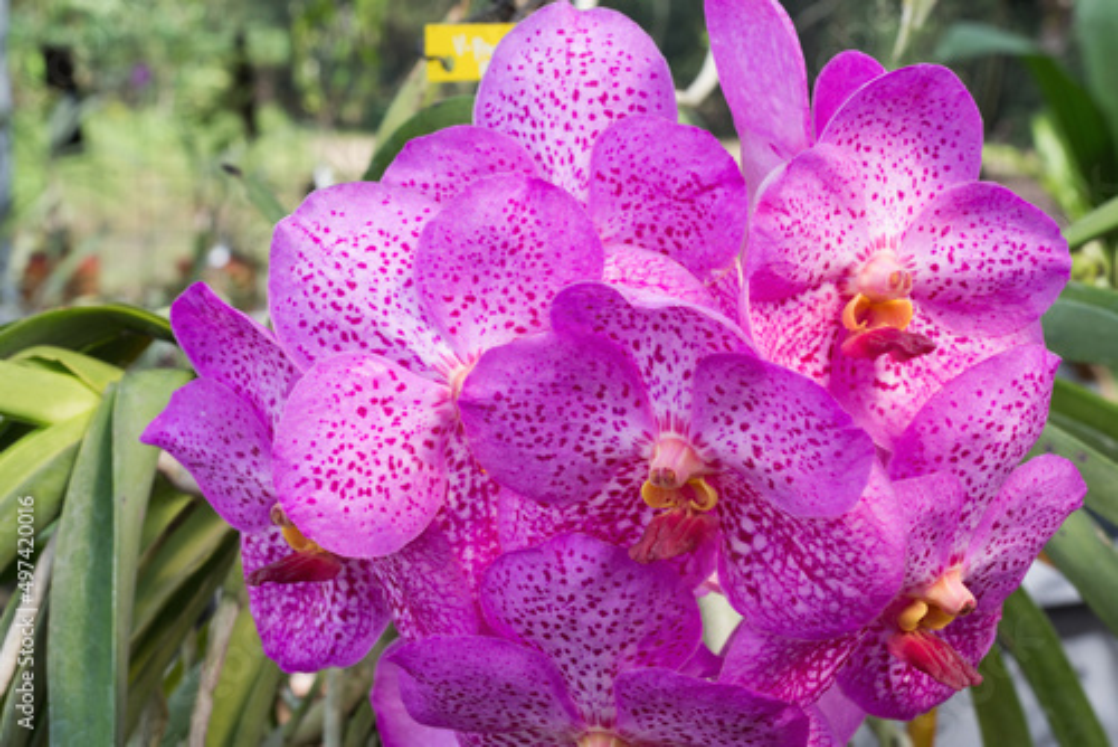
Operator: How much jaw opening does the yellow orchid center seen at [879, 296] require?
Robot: Around 1.3cm.
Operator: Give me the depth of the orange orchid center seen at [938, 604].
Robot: Around 34.0cm.
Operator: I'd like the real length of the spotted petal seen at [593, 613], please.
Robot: Around 4.3cm.
